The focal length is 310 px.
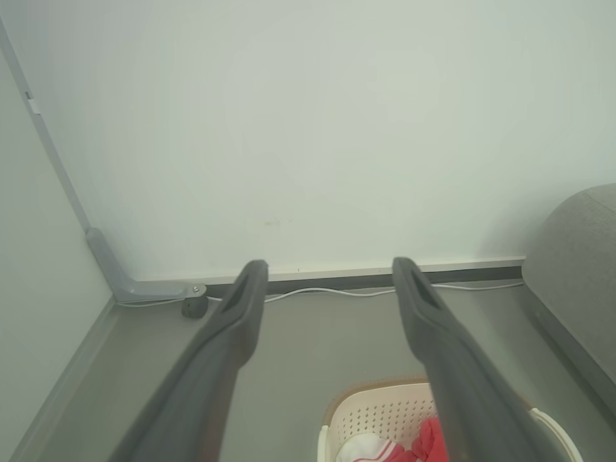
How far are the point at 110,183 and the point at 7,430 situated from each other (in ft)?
1.48

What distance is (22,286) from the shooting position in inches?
20.75

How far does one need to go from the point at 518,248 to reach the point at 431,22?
602mm

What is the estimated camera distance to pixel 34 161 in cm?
56.9

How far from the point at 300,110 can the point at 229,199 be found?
0.792ft

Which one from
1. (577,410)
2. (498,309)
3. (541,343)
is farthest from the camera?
(498,309)

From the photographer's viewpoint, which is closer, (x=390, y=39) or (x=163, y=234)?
(x=390, y=39)

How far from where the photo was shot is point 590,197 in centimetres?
52.1

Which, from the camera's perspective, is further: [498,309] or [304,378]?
[498,309]

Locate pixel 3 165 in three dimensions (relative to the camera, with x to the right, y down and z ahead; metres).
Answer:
(-0.470, -0.101, 0.506)

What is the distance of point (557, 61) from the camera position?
541 millimetres

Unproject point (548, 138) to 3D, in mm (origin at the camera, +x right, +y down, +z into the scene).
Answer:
(518, -202, 622)

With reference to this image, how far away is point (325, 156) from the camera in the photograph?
2.121 ft

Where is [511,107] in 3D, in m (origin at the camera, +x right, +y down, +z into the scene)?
(0.406, -0.248, 0.589)

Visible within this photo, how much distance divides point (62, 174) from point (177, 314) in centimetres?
38.7

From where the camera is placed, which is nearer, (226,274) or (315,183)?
(315,183)

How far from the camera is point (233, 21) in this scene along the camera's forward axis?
523 millimetres

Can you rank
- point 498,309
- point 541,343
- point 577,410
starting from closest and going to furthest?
1. point 577,410
2. point 541,343
3. point 498,309

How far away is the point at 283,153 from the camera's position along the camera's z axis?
0.64 metres

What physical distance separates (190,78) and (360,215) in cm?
42.8

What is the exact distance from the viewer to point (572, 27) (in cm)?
51.0

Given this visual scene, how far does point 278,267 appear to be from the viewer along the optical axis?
2.634 ft

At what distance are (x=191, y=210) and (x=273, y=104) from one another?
0.29 meters
